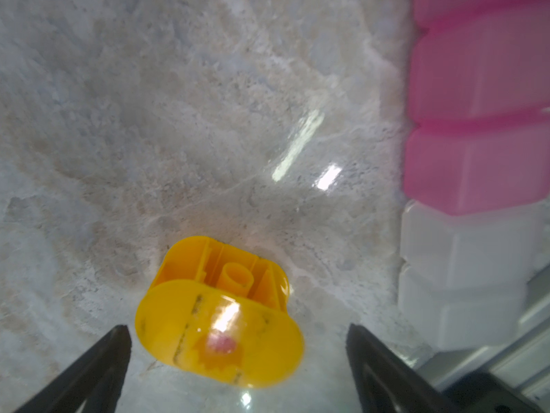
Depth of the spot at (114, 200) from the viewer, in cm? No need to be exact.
The depth is 9 cm.
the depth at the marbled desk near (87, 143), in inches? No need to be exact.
Close to 3 in.
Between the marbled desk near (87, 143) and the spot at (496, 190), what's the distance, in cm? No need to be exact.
Just about 15 cm.
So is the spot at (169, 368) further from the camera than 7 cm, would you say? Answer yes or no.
Yes
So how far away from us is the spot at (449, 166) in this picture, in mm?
Close to 87 mm.
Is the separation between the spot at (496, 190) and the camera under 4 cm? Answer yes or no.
No
